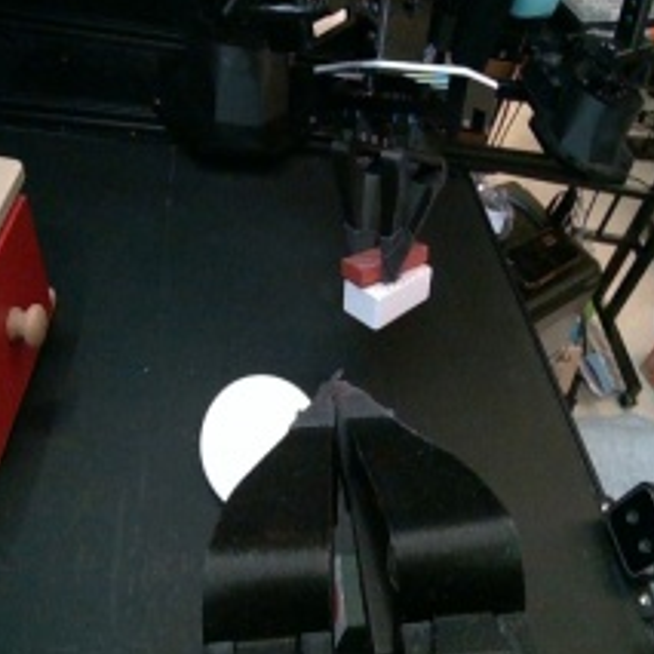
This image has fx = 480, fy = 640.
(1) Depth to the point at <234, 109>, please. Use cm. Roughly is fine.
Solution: ~60 cm.
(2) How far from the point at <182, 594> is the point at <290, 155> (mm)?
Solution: ~424 mm.
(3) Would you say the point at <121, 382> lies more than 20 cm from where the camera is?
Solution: Yes.
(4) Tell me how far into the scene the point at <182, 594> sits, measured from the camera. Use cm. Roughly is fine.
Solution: ~33 cm.
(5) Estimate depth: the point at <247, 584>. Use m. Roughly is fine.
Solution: ~0.07 m.
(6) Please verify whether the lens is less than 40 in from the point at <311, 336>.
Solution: Yes.
